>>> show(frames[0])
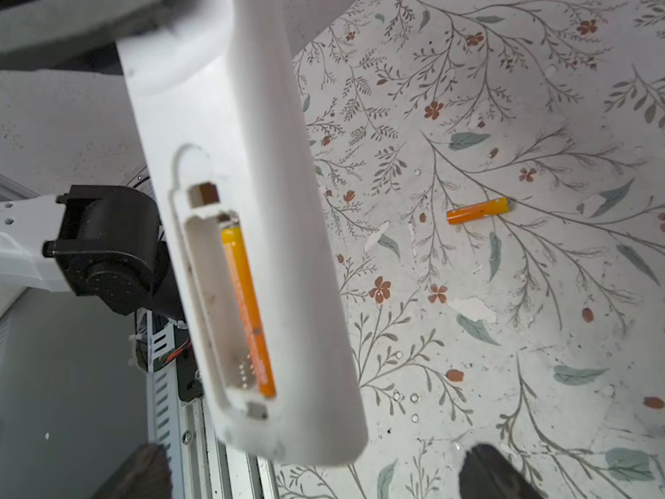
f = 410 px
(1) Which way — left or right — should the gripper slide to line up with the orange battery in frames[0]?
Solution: Left.
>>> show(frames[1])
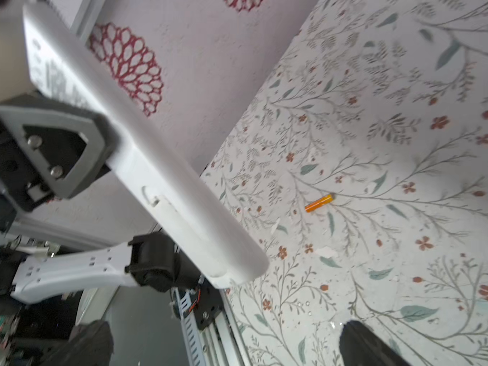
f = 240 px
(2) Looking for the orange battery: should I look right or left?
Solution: Right.
